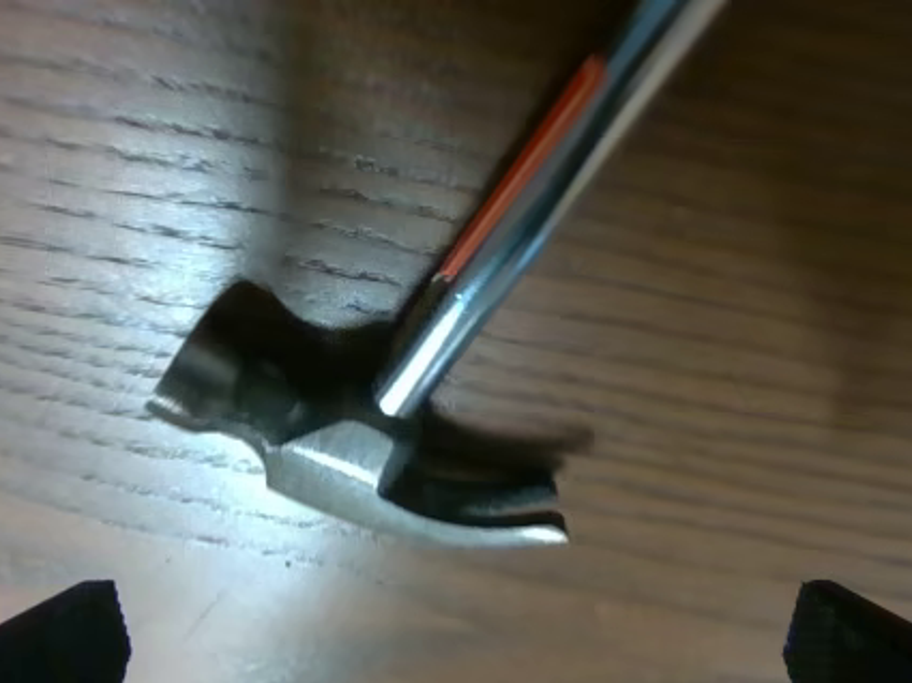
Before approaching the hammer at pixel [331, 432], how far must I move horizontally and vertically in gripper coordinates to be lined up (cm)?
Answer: 1.8 cm to the left; 2.1 cm up
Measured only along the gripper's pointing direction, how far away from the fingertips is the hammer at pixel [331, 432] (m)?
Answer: 0.021 m
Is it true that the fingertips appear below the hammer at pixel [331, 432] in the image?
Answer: yes
